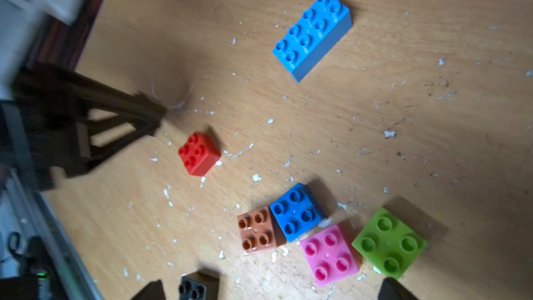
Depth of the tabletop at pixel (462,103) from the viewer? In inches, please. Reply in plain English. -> The tabletop at pixel (462,103) is at a depth of 6 in.
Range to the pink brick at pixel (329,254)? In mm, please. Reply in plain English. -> The depth of the pink brick at pixel (329,254) is 158 mm.
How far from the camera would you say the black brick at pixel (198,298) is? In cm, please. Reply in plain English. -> The black brick at pixel (198,298) lies at roughly 20 cm from the camera.
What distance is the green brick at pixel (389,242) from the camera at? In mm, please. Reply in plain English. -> From the lens, the green brick at pixel (389,242) is about 142 mm away.
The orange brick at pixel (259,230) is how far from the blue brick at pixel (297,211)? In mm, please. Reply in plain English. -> The orange brick at pixel (259,230) lies at a distance from the blue brick at pixel (297,211) of about 36 mm.
